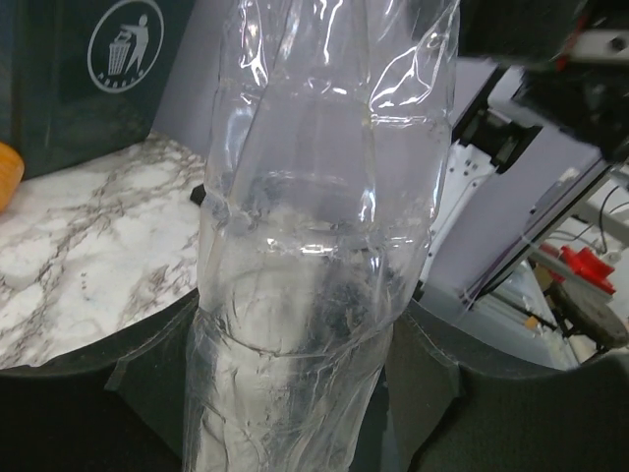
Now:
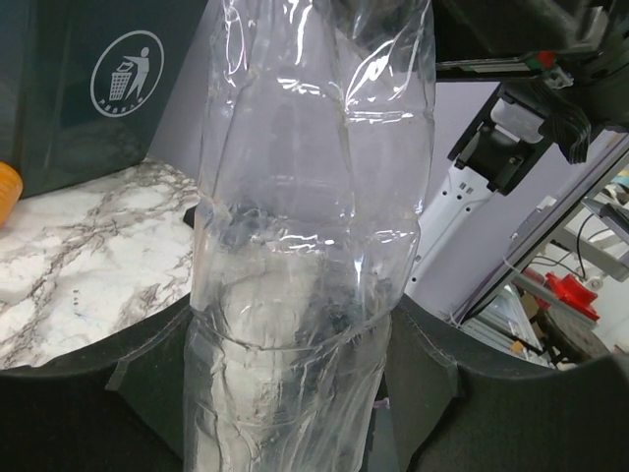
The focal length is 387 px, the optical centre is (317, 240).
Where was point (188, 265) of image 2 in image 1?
[196, 246]
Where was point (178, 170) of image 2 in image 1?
[183, 146]
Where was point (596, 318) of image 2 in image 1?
[611, 291]
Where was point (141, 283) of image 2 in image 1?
[149, 265]
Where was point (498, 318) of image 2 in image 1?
[513, 293]
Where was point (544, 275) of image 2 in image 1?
[560, 249]
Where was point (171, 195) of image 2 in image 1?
[177, 172]
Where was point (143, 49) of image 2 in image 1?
[141, 17]
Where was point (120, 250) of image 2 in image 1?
[127, 231]
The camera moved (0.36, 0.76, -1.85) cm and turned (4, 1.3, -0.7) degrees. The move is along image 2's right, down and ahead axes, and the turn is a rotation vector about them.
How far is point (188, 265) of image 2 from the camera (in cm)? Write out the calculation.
Match in image 1: (196, 246)
Lens distortion: small
With the camera's turn undone = (196, 246) rotated by (-4, -1.3, 0.7) degrees = (186, 272)
Parallax in y = 272 - 265 = 7 px, too small to triangulate
Depth by eye ≈ 58.5 cm
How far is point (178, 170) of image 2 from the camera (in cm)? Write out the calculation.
Match in image 1: (183, 146)
Lens distortion: small
With the camera's turn undone = (183, 146) rotated by (-4, -1.3, 0.7) degrees = (176, 172)
Parallax in x = 176 - 178 = -2 px, too small to triangulate
Depth by eye ≈ 78.0 cm
